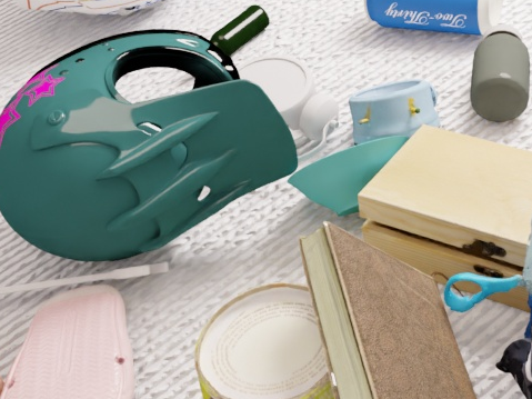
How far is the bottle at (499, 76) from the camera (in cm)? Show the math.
Edges: (502, 29), (498, 122)
Actual span ≈ 9.6 cm
Span in pixels = √((502 − 498)² + (122 − 29)²) = 93 px
Focal length ≈ 1020 px
Distance = focal length × actual span / span in pixels = 1020 × 9.6 / 93 = 105.3 cm
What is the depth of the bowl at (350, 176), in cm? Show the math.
Edges: (396, 135), (339, 216)
Actual span ≈ 9.2 cm
Span in pixels = √((396 − 339)² + (216 − 135)²) = 99 px
Distance = focal length × actual span / span in pixels = 1020 × 9.2 / 99 = 94.8 cm
